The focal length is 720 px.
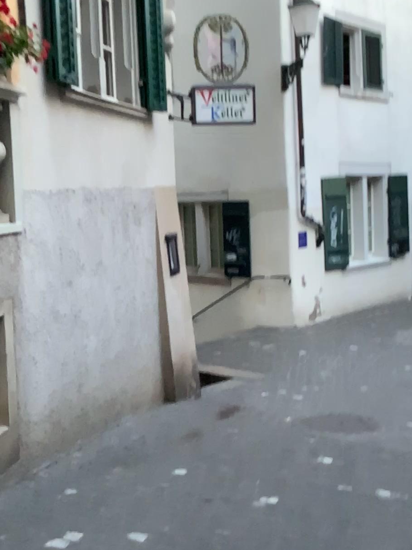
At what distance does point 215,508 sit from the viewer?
4086 mm

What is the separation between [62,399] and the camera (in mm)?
5014

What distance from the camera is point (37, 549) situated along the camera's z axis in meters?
3.44

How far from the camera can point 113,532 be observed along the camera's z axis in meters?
3.68

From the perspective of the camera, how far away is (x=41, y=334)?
4845 mm

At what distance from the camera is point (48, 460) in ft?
15.8

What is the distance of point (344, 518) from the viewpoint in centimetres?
404

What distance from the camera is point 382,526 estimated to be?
3.97 m

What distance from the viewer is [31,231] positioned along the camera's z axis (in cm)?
476
